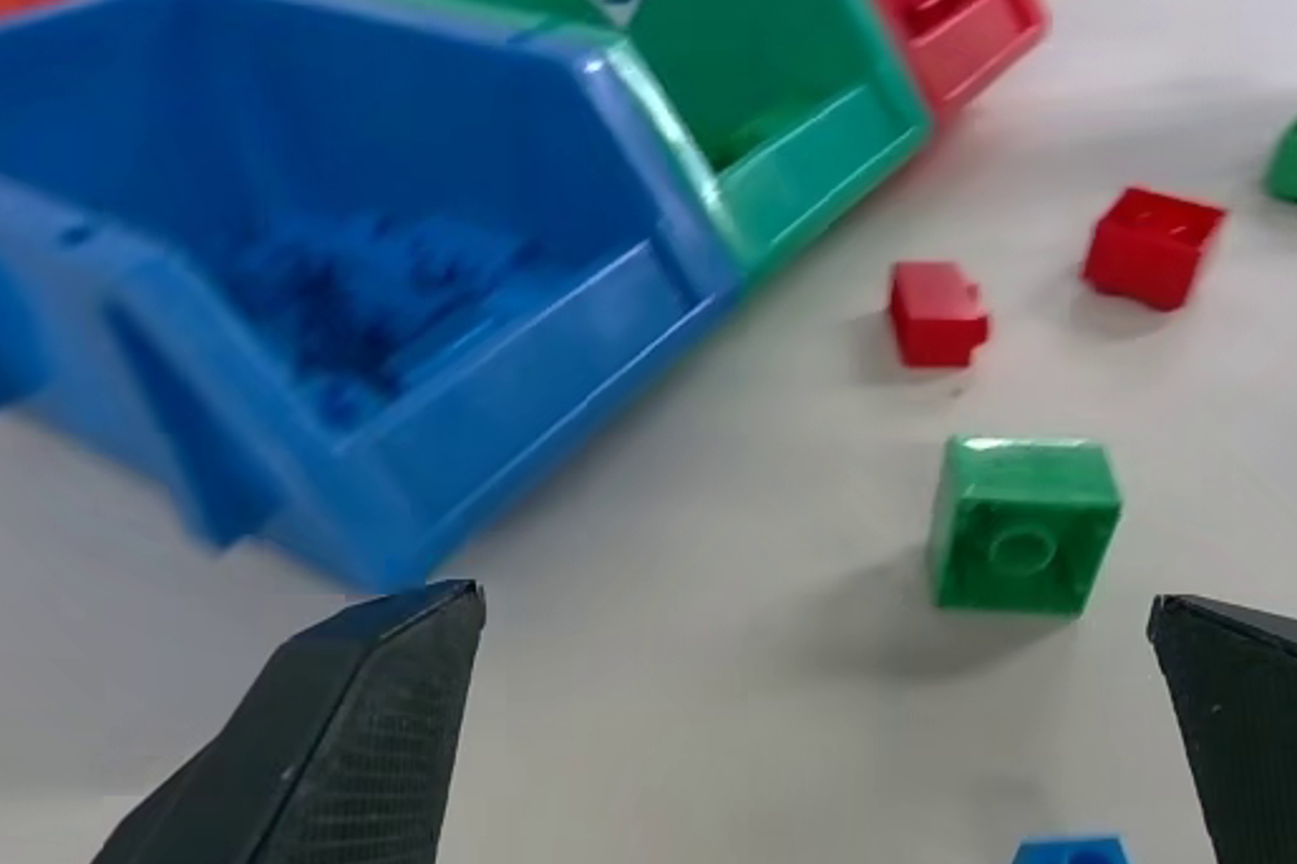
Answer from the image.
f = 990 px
Operator: Quick one: is the red block at (1154, 238) closer to the lens than the green brick at (1026, 515), or farther?
Robot: farther
Operator: Is the green brick at (1026, 515) too wide to fit in the gripper, which opens to 2 inches? Return a boolean.
Robot: false
Operator: Is the red block at (1154, 238) thinner than 2.5 inches in width? Return a boolean.
Robot: true
Operator: Which way, up or down in the image, would the red block at (1154, 238) have to slide to end up at the green brick at (1026, 515)?
Robot: down
